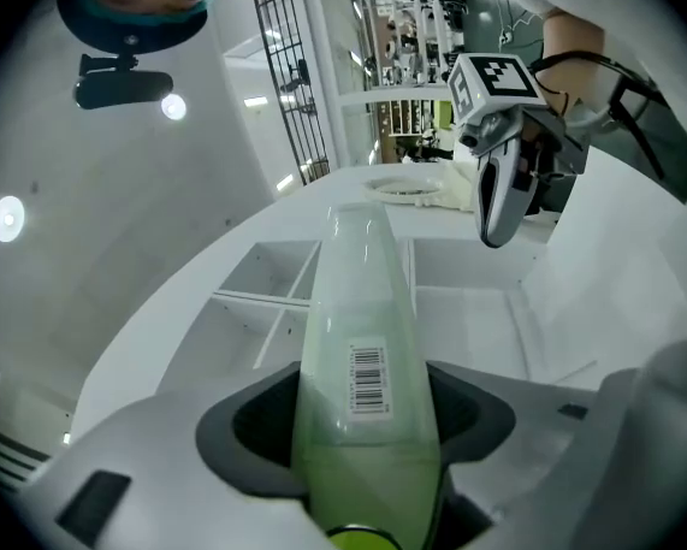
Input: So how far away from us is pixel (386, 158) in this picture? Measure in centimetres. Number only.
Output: 623.2
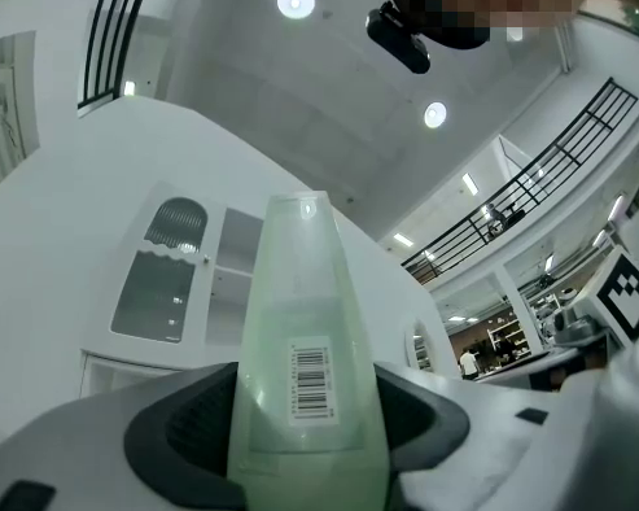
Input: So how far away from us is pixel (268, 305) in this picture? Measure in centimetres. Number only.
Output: 10.7
